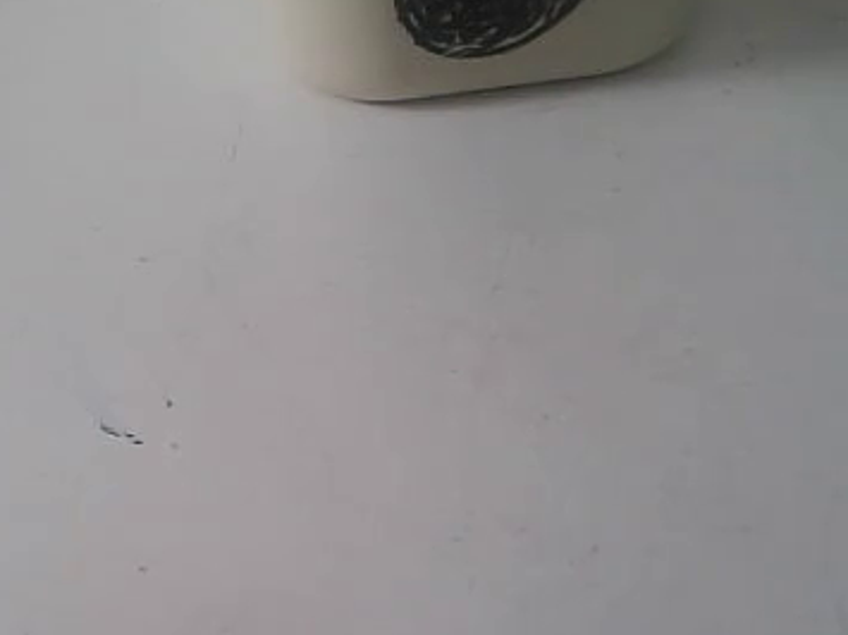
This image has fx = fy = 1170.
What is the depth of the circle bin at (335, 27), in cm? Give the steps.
Real size ≈ 13.6 cm
Edges: (297, 17), (686, 17)
Size in pixels = 686 - 297 = 389 px
Distance from the camera = focal length * real size / size in pixels = 1170 * 13.6 / 389 = 40.9 cm
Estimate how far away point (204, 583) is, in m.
0.280
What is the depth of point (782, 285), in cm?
34.2
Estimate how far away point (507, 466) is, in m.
0.300
